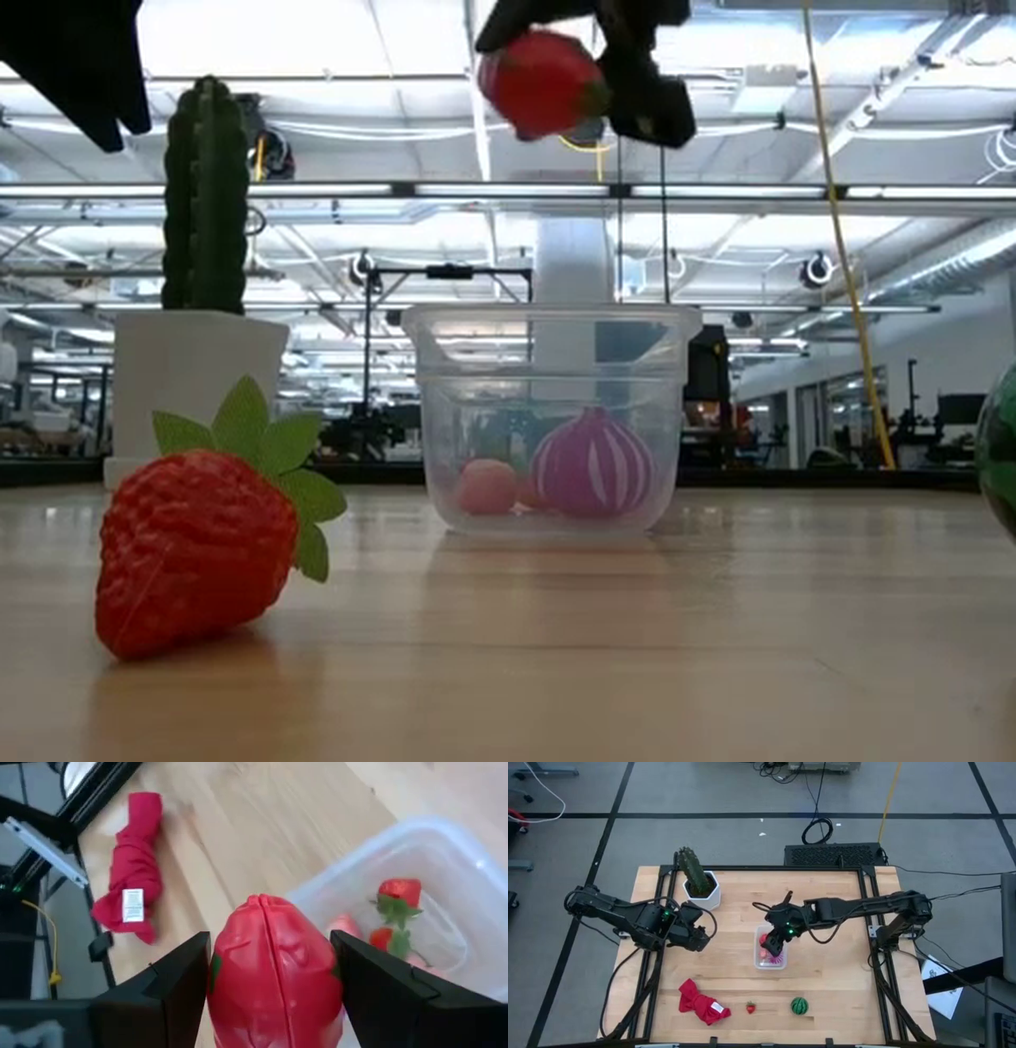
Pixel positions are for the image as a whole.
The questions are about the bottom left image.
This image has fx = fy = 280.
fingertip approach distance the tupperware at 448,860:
77 mm
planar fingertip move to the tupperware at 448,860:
121 mm to the right and 15 mm up
